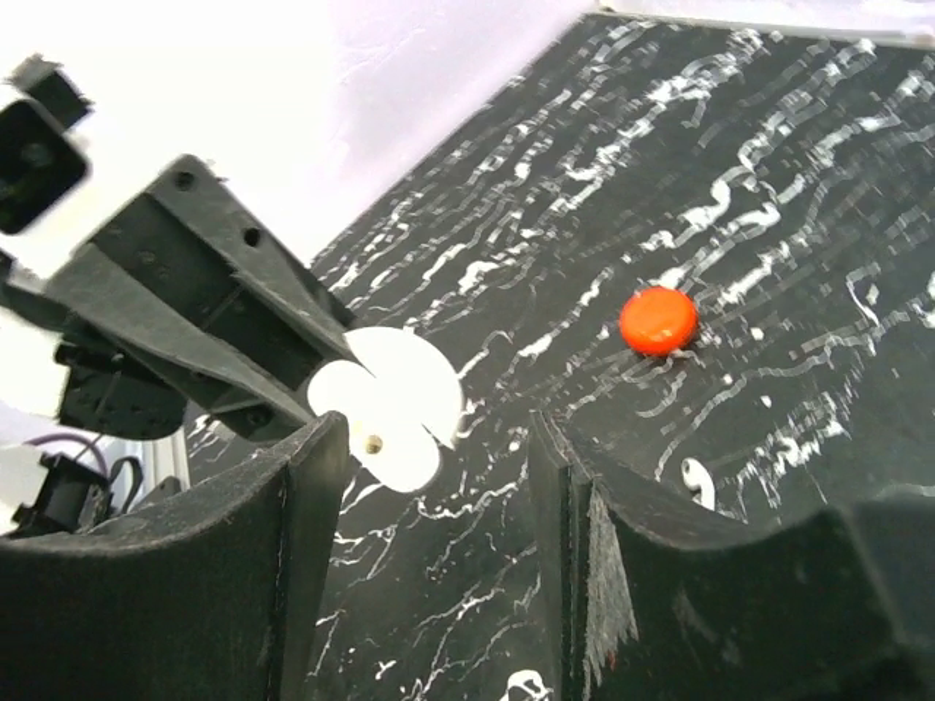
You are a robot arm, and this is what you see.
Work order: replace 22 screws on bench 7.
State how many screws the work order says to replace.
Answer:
The work order says to replace 22 screws.
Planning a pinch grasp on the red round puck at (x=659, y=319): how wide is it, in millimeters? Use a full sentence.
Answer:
From the image, the width of the red round puck at (x=659, y=319) is estimated at 51 millimetres.
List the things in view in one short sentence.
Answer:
In view are two dark gripper jaws, a black mechanical arm with white rounded parts, a shiny red-orange round object, and a black surface with white marbling.
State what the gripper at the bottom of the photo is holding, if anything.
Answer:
Nothing
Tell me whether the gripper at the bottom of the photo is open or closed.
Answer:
Open
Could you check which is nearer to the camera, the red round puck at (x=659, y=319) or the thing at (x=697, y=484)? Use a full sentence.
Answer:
In the depth comparison of the red round puck at (x=659, y=319) and the thing at (x=697, y=484), the closer one is the thing at (x=697, y=484).
